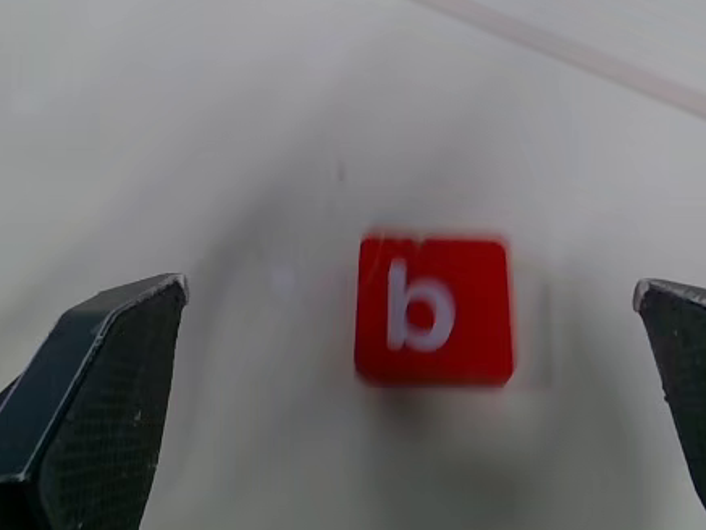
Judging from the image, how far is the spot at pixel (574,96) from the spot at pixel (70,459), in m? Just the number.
0.143
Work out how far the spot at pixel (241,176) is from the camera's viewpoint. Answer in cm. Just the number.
14.9
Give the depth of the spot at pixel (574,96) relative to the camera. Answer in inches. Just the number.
6.3
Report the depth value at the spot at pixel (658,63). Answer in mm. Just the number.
167
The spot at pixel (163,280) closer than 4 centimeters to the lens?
No
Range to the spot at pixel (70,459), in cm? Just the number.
6.1
